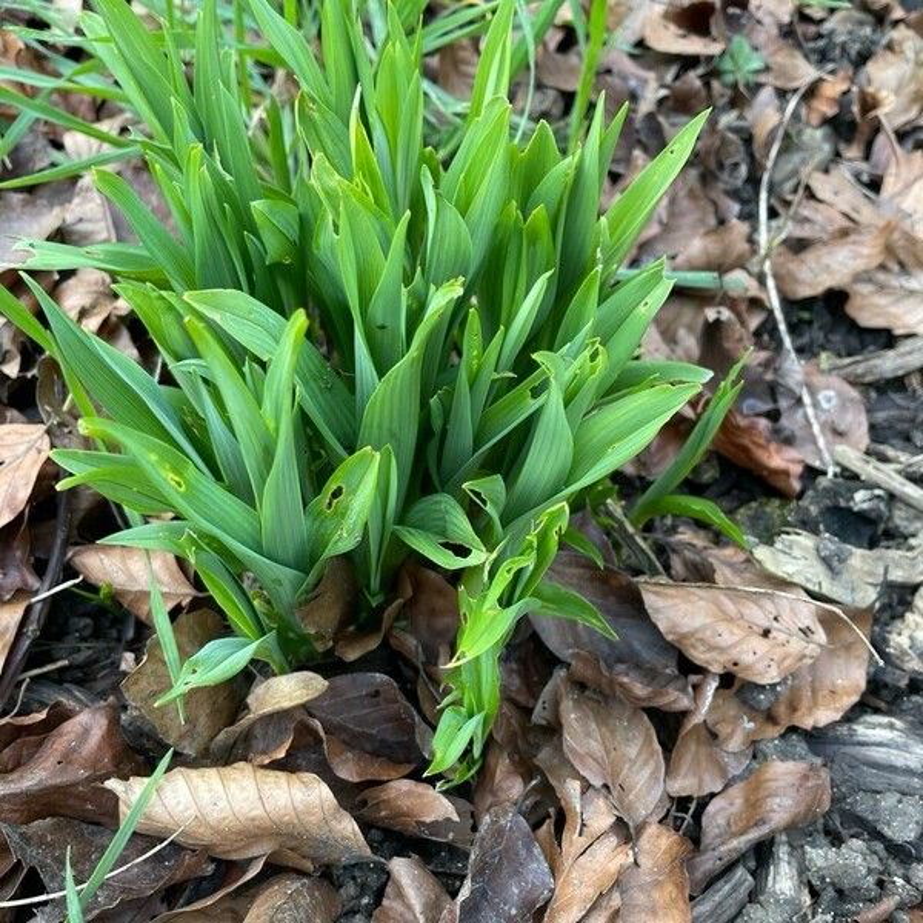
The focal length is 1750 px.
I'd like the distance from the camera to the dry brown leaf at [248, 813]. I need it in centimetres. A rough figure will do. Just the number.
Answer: 49
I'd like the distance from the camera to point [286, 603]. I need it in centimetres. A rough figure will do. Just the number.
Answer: 49
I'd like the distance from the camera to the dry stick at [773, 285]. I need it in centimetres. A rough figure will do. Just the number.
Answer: 67
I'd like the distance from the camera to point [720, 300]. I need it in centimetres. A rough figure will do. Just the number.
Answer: 66
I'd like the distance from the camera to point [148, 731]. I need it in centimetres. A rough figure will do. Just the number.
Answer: 52
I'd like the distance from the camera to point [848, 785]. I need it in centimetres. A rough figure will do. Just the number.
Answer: 54
